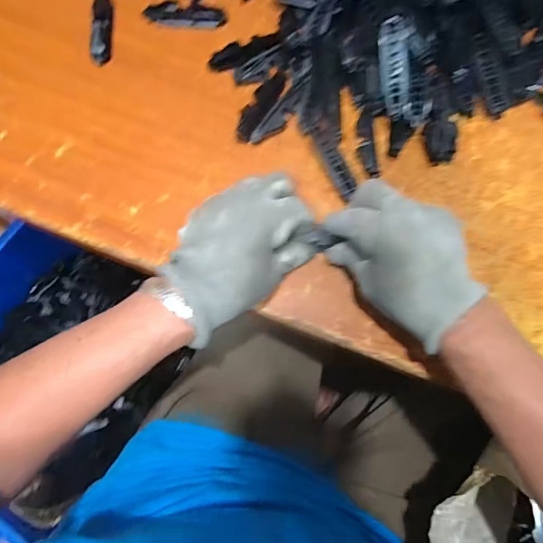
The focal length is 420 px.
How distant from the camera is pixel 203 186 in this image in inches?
15.43

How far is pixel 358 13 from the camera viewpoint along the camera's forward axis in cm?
39.7

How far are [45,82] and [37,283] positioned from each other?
0.463 meters

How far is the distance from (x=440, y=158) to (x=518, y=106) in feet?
0.348

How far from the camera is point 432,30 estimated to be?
395 millimetres

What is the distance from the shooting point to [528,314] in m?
0.359

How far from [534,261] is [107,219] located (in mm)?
382

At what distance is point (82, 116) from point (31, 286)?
0.474m

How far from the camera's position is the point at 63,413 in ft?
0.925

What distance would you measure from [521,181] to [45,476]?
2.411 ft

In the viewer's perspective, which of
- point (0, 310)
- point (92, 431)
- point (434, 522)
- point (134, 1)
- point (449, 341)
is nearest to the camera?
point (449, 341)

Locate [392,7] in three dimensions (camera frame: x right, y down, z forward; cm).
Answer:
(10.7, -23.5, 38.0)

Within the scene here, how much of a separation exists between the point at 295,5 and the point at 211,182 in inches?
7.91

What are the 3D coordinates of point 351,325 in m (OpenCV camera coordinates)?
(0.069, 0.046, 0.358)

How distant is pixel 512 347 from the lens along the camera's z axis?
0.273 metres

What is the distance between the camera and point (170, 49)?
43.2cm

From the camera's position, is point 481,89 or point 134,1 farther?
point 134,1

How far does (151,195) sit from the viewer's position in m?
0.389

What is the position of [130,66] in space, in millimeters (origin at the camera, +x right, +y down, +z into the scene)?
(-141, -204, 433)

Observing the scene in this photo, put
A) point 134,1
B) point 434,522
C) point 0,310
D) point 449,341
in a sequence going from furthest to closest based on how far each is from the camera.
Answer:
point 0,310, point 134,1, point 434,522, point 449,341

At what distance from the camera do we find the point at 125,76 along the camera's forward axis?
1.416 ft

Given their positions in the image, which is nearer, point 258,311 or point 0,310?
point 258,311

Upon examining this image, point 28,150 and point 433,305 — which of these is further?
point 28,150
